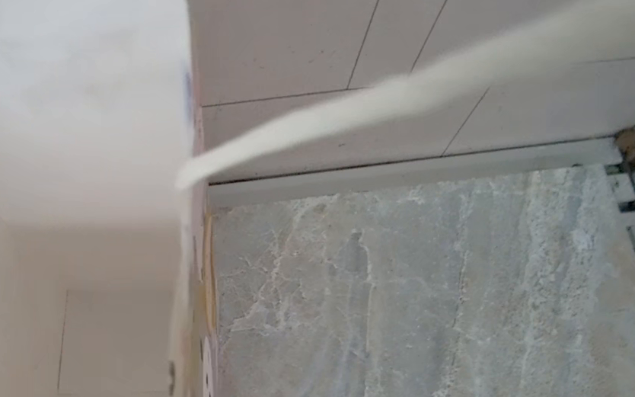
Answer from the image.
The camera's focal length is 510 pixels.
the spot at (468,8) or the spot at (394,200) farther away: the spot at (394,200)
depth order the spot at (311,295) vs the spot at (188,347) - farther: the spot at (311,295)
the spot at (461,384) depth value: 36.6 cm
